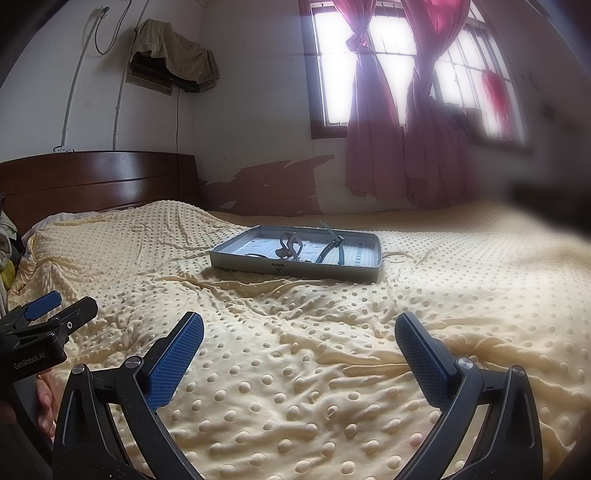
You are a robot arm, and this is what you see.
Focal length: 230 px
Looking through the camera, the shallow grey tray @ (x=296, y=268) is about 401 mm away.
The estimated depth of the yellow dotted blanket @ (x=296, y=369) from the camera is 181 mm.
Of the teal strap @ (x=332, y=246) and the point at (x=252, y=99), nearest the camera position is the teal strap @ (x=332, y=246).
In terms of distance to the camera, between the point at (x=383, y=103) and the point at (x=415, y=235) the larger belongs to the point at (x=383, y=103).
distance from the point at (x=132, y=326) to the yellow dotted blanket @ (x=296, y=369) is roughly 234 mm
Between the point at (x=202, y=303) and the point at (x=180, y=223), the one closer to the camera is the point at (x=202, y=303).
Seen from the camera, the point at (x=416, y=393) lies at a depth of 131 mm.
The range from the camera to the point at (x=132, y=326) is 241 mm.
